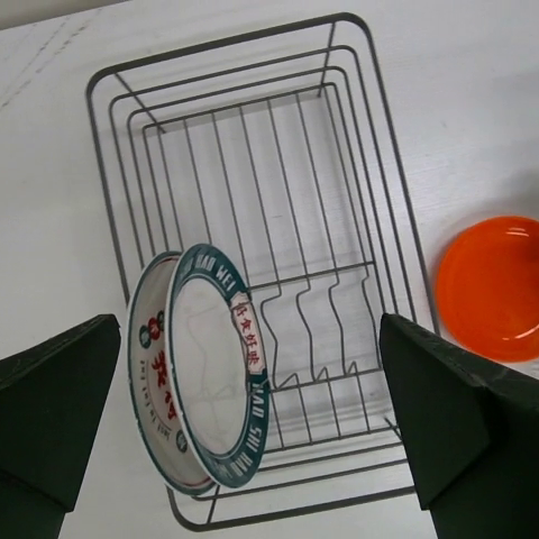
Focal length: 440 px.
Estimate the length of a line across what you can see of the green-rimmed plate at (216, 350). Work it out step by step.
Physical size ≈ 19.2 cm
Edges: (199, 244), (234, 486)
Apparent size = √((234 - 199)² + (486 - 244)²) = 245 px
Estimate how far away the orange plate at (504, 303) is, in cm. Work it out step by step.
Physical size ≈ 15.2 cm
Edges: (496, 218), (522, 361)
Apparent size = √((522 - 496)² + (361 - 218)²) = 145 px
Distance from the camera = focal length · physical size / apparent size = 440 · 15.2 / 145 = 46.1 cm
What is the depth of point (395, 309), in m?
0.47
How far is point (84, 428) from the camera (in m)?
0.12
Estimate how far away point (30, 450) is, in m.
0.10
